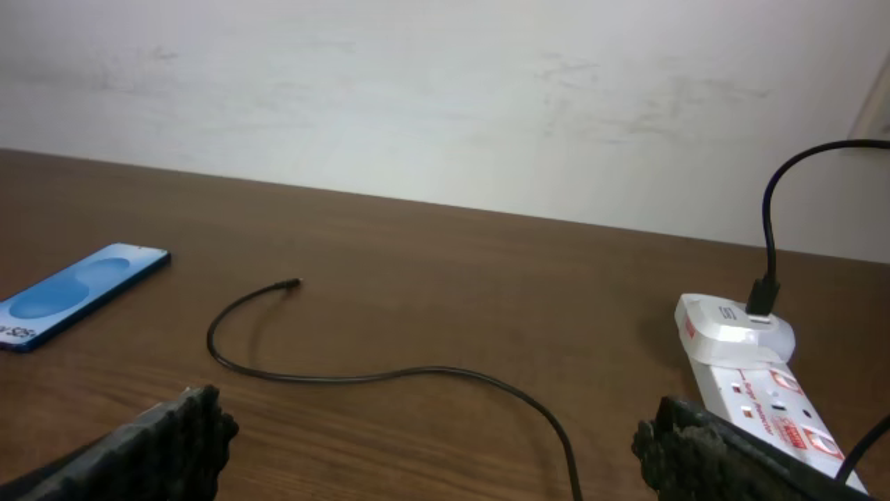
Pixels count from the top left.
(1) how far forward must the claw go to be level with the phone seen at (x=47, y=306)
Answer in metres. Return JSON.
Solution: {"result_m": 0.255}
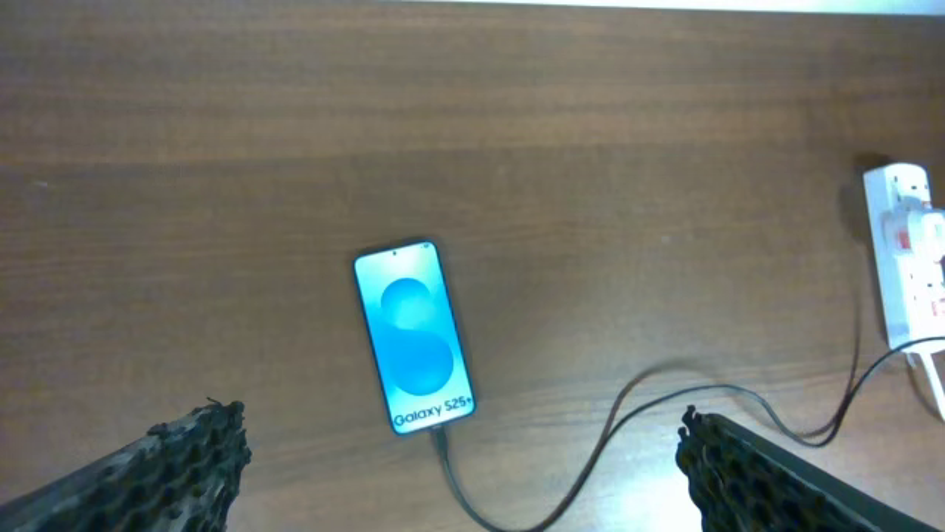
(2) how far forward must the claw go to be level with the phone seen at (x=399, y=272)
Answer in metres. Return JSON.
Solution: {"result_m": 0.304}
